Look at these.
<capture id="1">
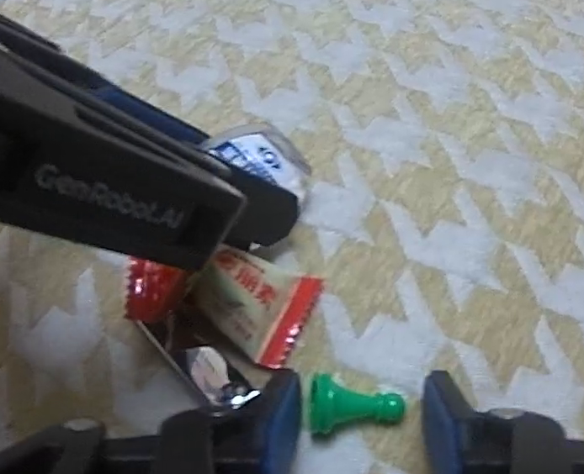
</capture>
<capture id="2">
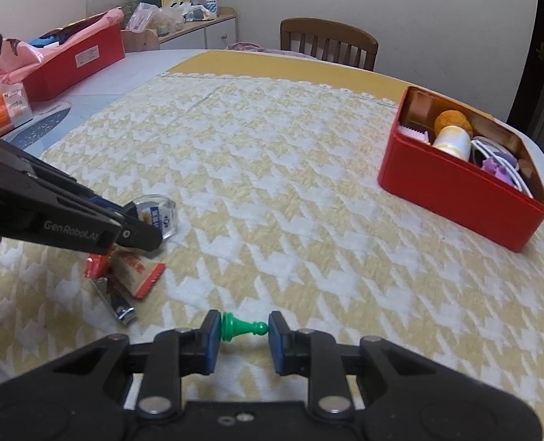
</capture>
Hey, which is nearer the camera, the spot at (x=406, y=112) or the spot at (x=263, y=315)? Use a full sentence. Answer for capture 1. Of the spot at (x=406, y=112) and the spot at (x=263, y=315), nearest the camera position is the spot at (x=263, y=315).
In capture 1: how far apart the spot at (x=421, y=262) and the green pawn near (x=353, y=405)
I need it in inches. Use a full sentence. Taking depth into account, the spot at (x=421, y=262) and the green pawn near (x=353, y=405) are 2.3 in apart.
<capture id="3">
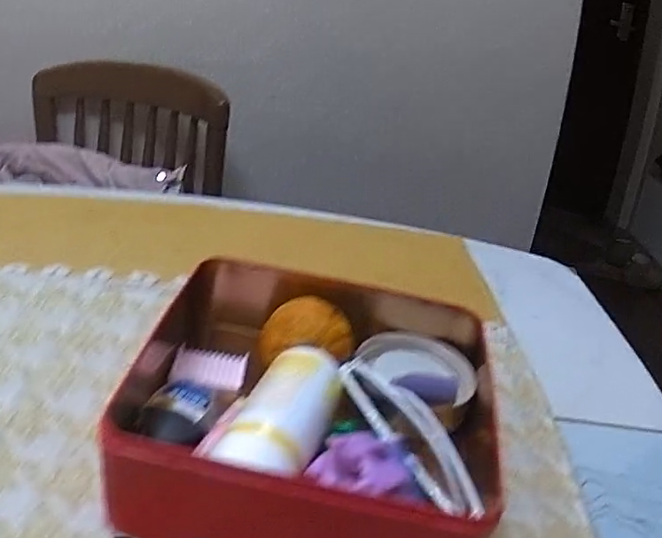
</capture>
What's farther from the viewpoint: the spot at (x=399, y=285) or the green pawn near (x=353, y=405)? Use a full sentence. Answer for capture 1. Of the spot at (x=399, y=285) and the green pawn near (x=353, y=405), the one sitting further away is the spot at (x=399, y=285).
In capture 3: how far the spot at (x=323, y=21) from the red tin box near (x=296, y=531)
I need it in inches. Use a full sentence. The distance separating the spot at (x=323, y=21) and the red tin box near (x=296, y=531) is roughly 45.1 in.
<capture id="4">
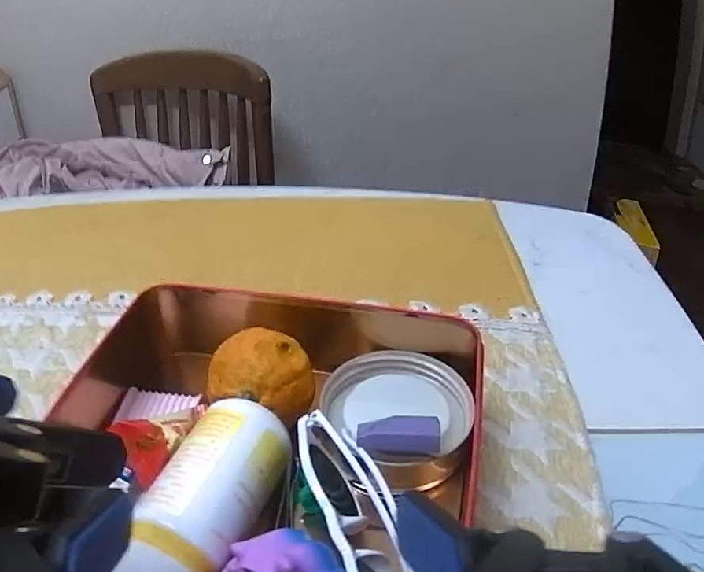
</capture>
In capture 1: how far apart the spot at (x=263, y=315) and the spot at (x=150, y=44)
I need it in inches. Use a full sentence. The spot at (x=150, y=44) lies at a distance from the spot at (x=263, y=315) of about 7.0 in.
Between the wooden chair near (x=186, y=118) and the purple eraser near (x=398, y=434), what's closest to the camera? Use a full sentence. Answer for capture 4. The wooden chair near (x=186, y=118) and the purple eraser near (x=398, y=434) differ in depth, and the closer of them is the purple eraser.
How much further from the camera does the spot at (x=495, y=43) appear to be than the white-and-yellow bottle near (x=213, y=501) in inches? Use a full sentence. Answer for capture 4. The front-to-back separation from the white-and-yellow bottle near (x=213, y=501) back to the spot at (x=495, y=43) is 35.3 in.
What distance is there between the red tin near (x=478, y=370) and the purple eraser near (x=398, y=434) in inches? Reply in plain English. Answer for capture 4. Straight-line distance, the red tin near (x=478, y=370) to the purple eraser near (x=398, y=434): 1.8 in.
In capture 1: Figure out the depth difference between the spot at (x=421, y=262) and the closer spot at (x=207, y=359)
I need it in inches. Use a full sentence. Depth-wise, the spot at (x=421, y=262) exceeds the spot at (x=207, y=359) by 1.1 in.
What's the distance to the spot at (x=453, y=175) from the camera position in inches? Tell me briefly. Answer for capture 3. The camera depth at the spot at (x=453, y=175) is 55.3 in.
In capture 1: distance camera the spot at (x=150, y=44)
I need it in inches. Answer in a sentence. The distance from the camera to the spot at (x=150, y=44) comes out to 11.8 in.
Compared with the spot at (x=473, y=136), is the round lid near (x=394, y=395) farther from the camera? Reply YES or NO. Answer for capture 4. NO
